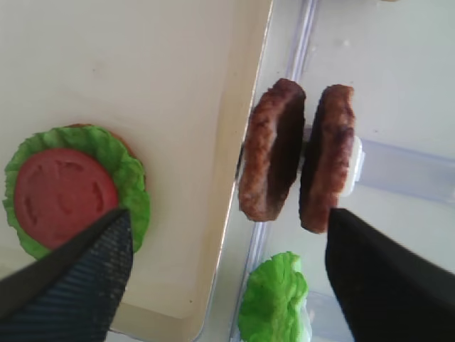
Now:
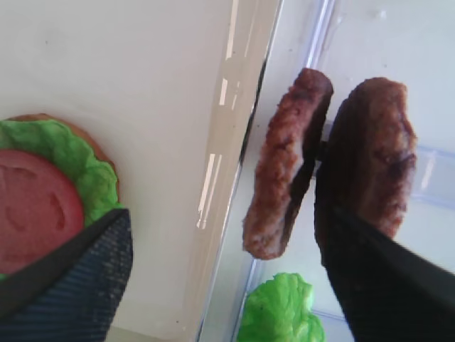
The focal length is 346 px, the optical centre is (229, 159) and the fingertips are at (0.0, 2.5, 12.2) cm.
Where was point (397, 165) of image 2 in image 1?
[339, 134]
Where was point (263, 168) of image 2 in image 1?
[249, 141]
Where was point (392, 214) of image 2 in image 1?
[339, 168]
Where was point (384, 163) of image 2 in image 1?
[330, 133]
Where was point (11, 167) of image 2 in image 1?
[64, 162]
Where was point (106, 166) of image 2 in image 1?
[136, 162]
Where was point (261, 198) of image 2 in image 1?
[248, 163]
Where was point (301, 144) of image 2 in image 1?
[275, 124]
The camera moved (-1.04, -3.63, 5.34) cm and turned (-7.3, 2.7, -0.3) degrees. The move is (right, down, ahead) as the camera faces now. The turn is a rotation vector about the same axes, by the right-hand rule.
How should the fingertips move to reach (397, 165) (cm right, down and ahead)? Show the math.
In image 1: (339, 134)
Lens distortion: small
Without the rotation = (339, 134) rotated by (7.3, -2.7, 0.3) degrees = (323, 90)
Parallax in y = 90 - 165 = -75 px
Pixels from centre = 90 - 159 = -69 px
Depth = (focal length * move down - pixels from centre * move ahead) / parallax = (346 * (-3.63) - (-69) * 5.34) / (-75) = (-1255.98 - (-368.46)) / (-75) = -887.52 / (-75) = 11.8 cm
Right of the camera = (x - centre x) * depth / focal length = (397 - 229) * 11.8 / 346 = 5.7 cm
Down from the camera = (y - centre y) * depth / focal length = (165 - 159) * 11.8 / 346 = 0.2 cm
Offset = (right, down, depth) - fingertips = (5.7, 0.2, 11.8) - (0.0, 2.5, 12.2) = (5.7, -2.3, -0.4) cm
Between the fingers? no
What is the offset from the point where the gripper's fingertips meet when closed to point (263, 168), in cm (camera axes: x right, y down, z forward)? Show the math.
In image 1: (249, 141)
Lens distortion: small
Without the rotation = (249, 141) rotated by (7.3, -2.7, 0.3) degrees = (233, 96)
Parallax in y = 96 - 168 = -72 px
Pixels from centre = 96 - 159 = -63 px
Depth = (focal length * move down - pixels from centre * move ahead) / parallax = (346 * (-3.63) - (-63) * 5.34) / (-72) = (-1255.98 - (-336.42)) / (-72) = -919.56 / (-72) = 12.8 cm
Right of the camera = (x - centre x) * depth / focal length = (263 - 229) * 12.8 / 346 = 1.3 cm
Down from the camera = (y - centre y) * depth / focal length = (168 - 159) * 12.8 / 346 = 0.3 cm
Offset = (right, down, depth) - fingertips = (1.3, 0.3, 12.8) - (0.0, 2.5, 12.2) = (1.3, -2.2, 0.6) cm
Between the fingers? no
